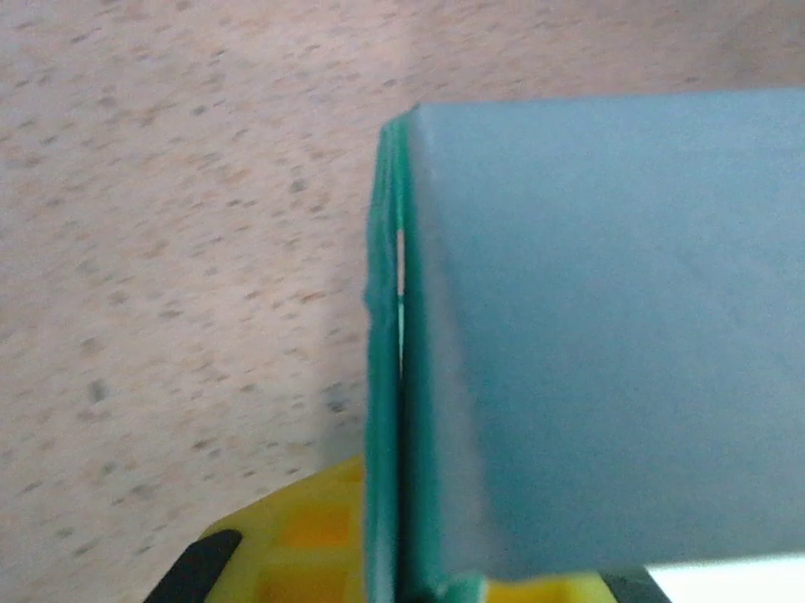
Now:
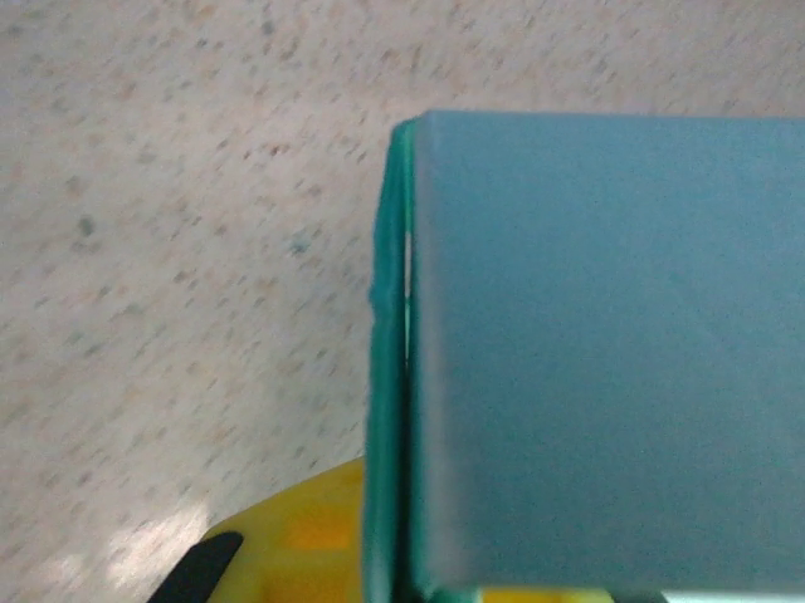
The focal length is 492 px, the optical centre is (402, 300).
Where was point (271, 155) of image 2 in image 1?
[302, 303]
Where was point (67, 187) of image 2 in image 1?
[81, 349]
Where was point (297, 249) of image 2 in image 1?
[334, 406]
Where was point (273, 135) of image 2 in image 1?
[305, 283]
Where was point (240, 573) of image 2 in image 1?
on the gripper
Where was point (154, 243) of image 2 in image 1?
[171, 405]
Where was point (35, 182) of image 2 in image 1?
[48, 345]
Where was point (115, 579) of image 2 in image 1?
out of view
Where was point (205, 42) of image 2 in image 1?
[237, 201]
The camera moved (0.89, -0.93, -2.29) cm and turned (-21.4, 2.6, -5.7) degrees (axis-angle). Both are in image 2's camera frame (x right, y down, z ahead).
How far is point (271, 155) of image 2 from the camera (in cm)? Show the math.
Same point in image 1: (302, 303)
Lens distortion: small
With the camera's turn undone = (302, 303) rotated by (21.4, -2.6, 5.7) degrees = (280, 97)
Disparity in y = 97 - 155 = -58 px
Pixels from centre = 97 - 300 = -203 px
Depth = (focal length * move down - pixels from centre * move ahead) / disparity = (492 * (-0.93) - (-203) * (-2.29)) / (-58) = (-457.56 - 464.87) / (-58) = -922.43 / (-58) = 15.9 cm
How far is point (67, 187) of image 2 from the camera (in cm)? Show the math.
Same point in image 1: (81, 349)
Lens distortion: small
With the camera's turn undone = (81, 349) rotated by (21.4, -2.6, 5.7) degrees = (38, 124)
Disparity in y = 124 - 187 = -63 px
Pixels from centre = 124 - 300 = -176 px
Depth = (focal length * move down - pixels from centre * move ahead) / disparity = (492 * (-0.93) - (-176) * (-2.29)) / (-63) = (-457.56 - 403.04) / (-63) = -860.6 / (-63) = 13.7 cm
